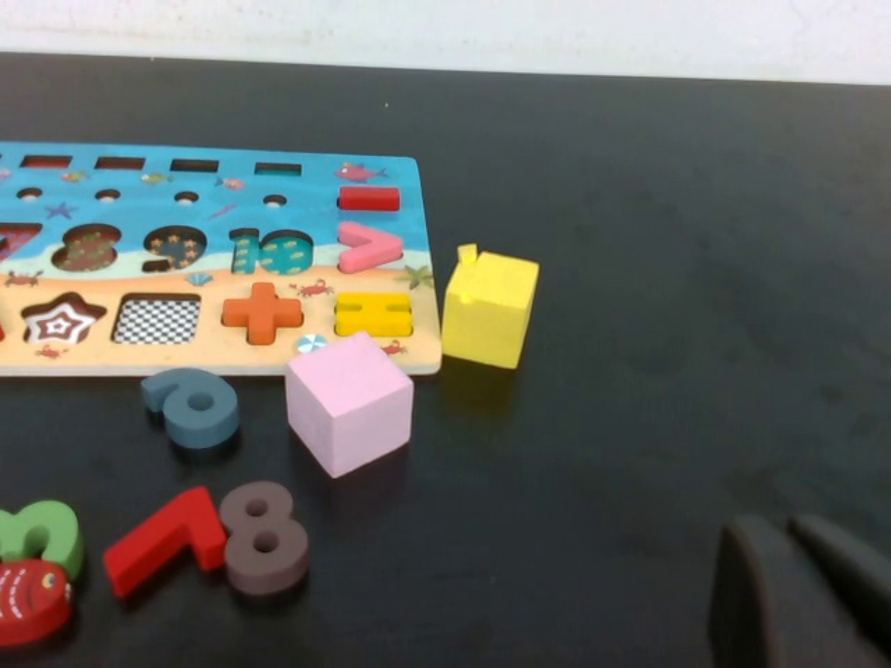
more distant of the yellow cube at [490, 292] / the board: board
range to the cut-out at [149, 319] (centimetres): 33.1
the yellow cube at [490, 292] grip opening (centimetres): 3.3
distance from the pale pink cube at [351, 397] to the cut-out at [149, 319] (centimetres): 10.9
